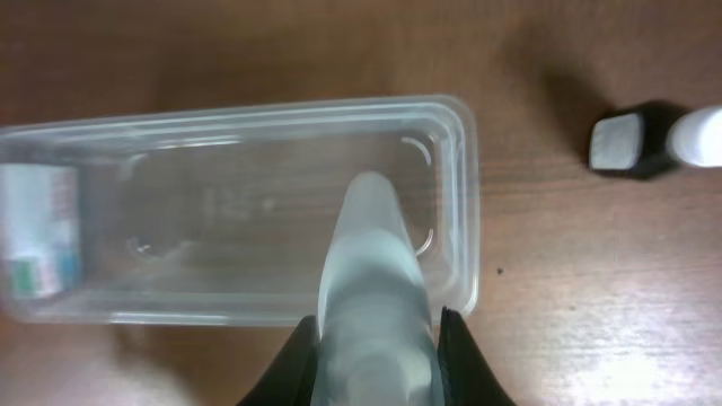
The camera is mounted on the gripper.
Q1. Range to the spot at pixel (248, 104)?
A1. I'd estimate 31.9cm.

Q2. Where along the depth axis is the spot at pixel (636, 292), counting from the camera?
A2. Somewhere near 29.4cm.

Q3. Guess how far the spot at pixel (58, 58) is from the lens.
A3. That's 33.9cm.

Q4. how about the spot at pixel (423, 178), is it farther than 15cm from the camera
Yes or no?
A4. Yes

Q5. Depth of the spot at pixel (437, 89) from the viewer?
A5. The camera is 29.7cm from the spot at pixel (437, 89).

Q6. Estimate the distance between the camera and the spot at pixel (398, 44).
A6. About 29.7cm.

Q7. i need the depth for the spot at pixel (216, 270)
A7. It's about 34.0cm away.

